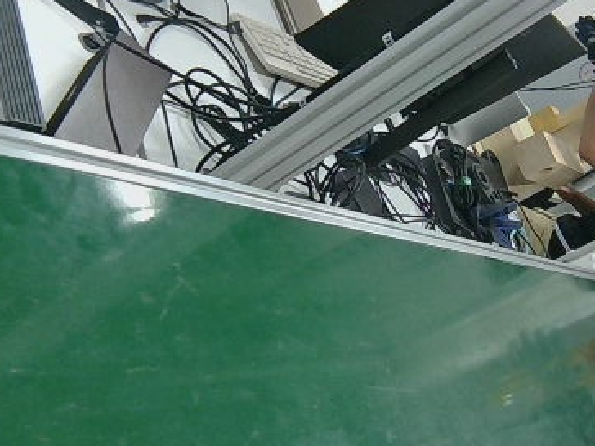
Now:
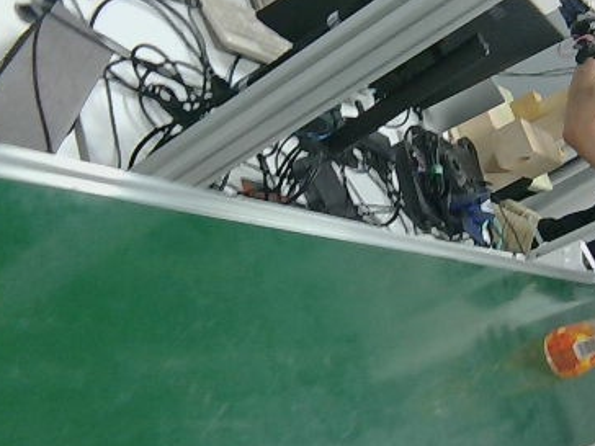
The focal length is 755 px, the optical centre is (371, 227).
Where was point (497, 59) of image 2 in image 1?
[525, 73]
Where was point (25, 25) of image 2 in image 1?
[89, 53]
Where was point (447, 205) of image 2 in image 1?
[476, 214]
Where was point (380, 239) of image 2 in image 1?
[433, 240]
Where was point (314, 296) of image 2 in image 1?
[380, 290]
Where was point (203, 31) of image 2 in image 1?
[244, 55]
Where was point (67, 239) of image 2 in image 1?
[179, 235]
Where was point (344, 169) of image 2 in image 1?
[378, 182]
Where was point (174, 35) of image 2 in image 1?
[219, 59]
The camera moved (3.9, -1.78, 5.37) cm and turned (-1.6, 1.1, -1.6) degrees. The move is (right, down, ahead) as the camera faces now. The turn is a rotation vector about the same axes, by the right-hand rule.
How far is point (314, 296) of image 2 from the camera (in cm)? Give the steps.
Match in image 1: (380, 290)
Lens distortion: small
With the camera's turn undone = (380, 290) rotated by (1.6, -1.1, 1.6) degrees = (364, 269)
Parallax in x = 364 - 314 = 50 px
Pixels from centre = 364 - 371 = -7 px
Depth = (focal length * move right - pixels from centre * move ahead) / parallax = (755 * 3.9 - (-7) * 5.37) / 50 = (2944.5 - (-37.59)) / 50 = 2982.09 / 50 = 59.6 cm
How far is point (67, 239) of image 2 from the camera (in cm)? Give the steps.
Match in image 1: (179, 235)
Lens distortion: small
With the camera's turn undone = (179, 235) rotated by (1.6, -1.1, 1.6) degrees = (164, 208)
Parallax in x = 164 - 67 = 97 px
Pixels from centre = 164 - 371 = -207 px
Depth = (focal length * move right - pixels from centre * move ahead) / parallax = (755 * 3.9 - (-207) * 5.37) / 97 = (2944.5 - (-1111.59)) / 97 = 4056.09 / 97 = 41.8 cm
